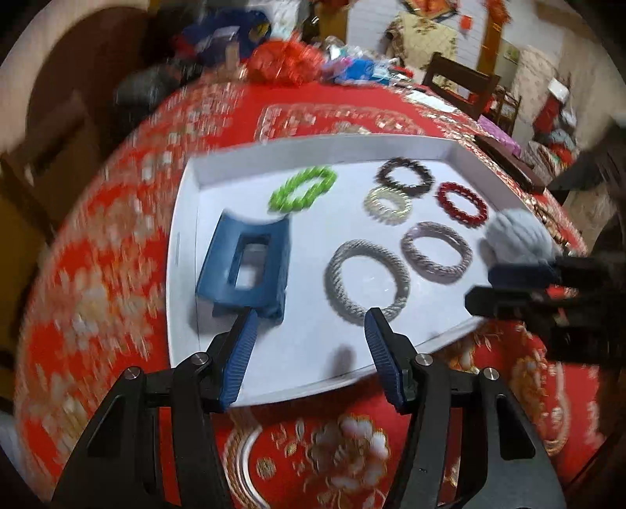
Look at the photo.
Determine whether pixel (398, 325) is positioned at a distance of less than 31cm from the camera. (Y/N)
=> Y
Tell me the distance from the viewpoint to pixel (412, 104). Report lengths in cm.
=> Estimated at 46.1cm.
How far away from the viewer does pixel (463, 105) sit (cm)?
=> About 57.3cm from the camera.
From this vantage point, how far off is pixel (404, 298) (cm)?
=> Somewhere near 15.2cm.
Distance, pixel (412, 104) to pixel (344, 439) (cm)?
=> Roughly 63.2cm in a straight line.
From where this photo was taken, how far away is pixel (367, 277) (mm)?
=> 164mm from the camera.
